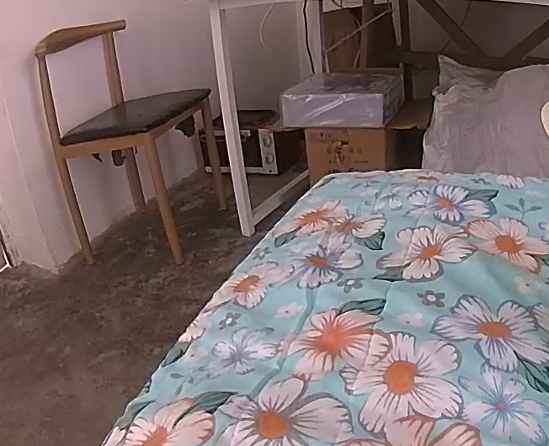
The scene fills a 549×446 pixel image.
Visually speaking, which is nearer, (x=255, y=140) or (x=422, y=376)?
(x=422, y=376)

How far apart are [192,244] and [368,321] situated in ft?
4.251

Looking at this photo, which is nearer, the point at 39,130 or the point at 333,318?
the point at 333,318

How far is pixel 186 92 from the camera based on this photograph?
5.179 feet

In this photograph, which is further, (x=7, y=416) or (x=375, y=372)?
(x=7, y=416)

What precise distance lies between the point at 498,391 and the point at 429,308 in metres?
0.075

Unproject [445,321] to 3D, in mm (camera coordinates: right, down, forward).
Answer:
(100, 58, 290)

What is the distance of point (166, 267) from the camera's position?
146.2cm

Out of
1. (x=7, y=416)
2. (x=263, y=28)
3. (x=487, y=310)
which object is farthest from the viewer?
(x=263, y=28)

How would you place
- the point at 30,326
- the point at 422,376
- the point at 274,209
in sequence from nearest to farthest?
the point at 422,376
the point at 30,326
the point at 274,209

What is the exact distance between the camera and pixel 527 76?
1.386 m

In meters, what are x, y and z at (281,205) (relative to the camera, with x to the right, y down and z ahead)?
(0.023, -0.057, 1.722)

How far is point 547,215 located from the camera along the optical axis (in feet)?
1.278

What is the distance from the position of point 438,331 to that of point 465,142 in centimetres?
125.6

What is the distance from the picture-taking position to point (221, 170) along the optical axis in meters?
1.966

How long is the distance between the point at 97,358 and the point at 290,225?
844 mm

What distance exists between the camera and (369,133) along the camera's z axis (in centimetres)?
137.1

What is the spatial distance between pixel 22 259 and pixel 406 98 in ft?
4.486

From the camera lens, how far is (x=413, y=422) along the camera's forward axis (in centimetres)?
23.8

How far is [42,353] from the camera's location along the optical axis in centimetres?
120.2

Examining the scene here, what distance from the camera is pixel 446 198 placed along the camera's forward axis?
429 millimetres

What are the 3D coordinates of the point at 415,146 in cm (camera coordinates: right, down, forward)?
(40.8, -23.6, 149.6)

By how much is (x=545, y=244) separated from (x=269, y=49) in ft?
6.970
